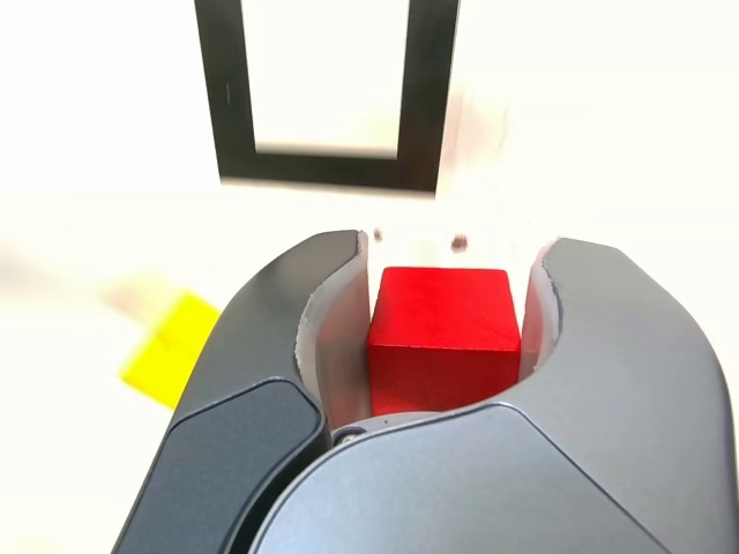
* **the spot at pixel (x=119, y=247) range from camera:** 22.9 centimetres.
* **the spot at pixel (x=409, y=24) distance from viewpoint:** 16.5 centimetres.
* **less depth (the spot at pixel (x=426, y=80) vs the spot at pixel (x=374, y=239)):** The spot at pixel (x=426, y=80).
